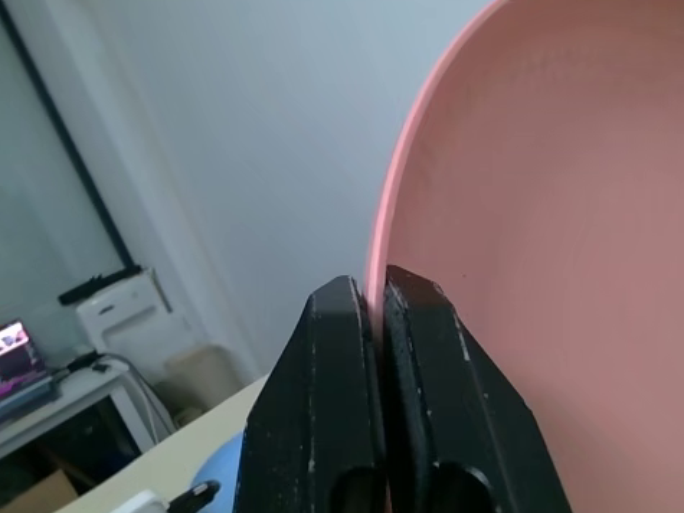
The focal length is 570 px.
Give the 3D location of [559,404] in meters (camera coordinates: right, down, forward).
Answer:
(0.047, 0.032, 0.124)

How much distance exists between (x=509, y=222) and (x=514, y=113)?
25 mm

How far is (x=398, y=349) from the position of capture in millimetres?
77

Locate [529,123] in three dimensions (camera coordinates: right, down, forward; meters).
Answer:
(0.043, -0.031, 0.134)

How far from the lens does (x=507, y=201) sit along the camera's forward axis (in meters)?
0.129

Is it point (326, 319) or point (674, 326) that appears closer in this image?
point (326, 319)

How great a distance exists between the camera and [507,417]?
6.6 centimetres

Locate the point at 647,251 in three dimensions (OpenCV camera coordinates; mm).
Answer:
(78, -1, 148)

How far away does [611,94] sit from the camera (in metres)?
0.149

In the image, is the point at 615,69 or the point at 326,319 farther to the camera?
the point at 615,69

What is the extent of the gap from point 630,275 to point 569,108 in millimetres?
44

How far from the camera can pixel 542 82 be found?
0.135 metres

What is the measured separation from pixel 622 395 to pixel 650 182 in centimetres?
5.8

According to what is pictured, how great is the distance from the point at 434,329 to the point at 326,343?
1.4cm

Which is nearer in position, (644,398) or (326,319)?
(326,319)

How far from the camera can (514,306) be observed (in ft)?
0.410

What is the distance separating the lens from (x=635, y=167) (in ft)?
0.499

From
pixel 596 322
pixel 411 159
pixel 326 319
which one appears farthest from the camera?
pixel 596 322

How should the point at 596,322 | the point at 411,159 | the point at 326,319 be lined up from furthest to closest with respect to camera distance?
the point at 596,322 > the point at 411,159 > the point at 326,319

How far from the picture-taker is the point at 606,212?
0.144m

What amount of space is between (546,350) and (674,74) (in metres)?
0.089

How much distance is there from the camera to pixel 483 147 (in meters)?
0.124
